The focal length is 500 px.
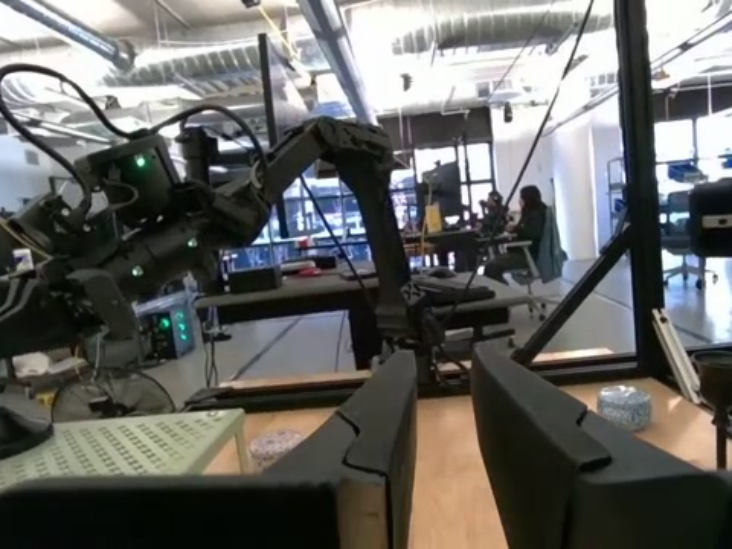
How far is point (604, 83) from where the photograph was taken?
4.38 m

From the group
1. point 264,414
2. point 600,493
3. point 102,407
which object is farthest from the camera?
point 102,407

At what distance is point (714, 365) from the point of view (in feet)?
0.98

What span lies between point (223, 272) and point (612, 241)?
2.805 ft

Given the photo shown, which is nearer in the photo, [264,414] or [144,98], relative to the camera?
[264,414]

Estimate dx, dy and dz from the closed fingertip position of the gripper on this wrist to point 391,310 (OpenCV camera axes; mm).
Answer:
(24, 35, 655)

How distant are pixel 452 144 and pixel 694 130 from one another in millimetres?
2128

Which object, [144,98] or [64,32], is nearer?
[64,32]

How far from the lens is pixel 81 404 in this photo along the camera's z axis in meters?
2.37

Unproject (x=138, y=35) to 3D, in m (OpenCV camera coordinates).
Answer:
(-1.779, -1.871, 3.960)

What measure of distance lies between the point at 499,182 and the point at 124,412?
3.76m

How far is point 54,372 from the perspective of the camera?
11.801 feet

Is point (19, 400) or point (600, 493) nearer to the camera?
point (600, 493)

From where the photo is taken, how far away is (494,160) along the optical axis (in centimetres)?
472.9

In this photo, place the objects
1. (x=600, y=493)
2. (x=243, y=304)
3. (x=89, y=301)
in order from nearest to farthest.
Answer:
(x=600, y=493) < (x=89, y=301) < (x=243, y=304)

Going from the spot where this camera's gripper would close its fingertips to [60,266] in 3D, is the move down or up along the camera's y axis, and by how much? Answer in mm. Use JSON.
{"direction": "up", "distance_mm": 27}

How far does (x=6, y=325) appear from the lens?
37.6 centimetres

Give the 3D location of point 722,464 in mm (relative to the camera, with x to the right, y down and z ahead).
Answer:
(234, 124, 307)

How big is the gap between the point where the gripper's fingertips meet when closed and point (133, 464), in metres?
0.29

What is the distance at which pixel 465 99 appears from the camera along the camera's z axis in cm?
467.4

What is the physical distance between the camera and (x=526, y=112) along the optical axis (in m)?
4.68

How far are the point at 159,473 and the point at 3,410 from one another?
0.17m

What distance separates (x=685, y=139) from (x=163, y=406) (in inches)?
180.41

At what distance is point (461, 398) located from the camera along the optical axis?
734 mm

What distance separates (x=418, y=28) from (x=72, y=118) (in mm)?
3266

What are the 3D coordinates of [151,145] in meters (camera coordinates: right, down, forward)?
(-0.191, -0.115, 0.451)

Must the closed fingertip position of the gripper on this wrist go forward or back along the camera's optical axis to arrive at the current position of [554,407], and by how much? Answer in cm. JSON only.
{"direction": "back", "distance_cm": 3.5}
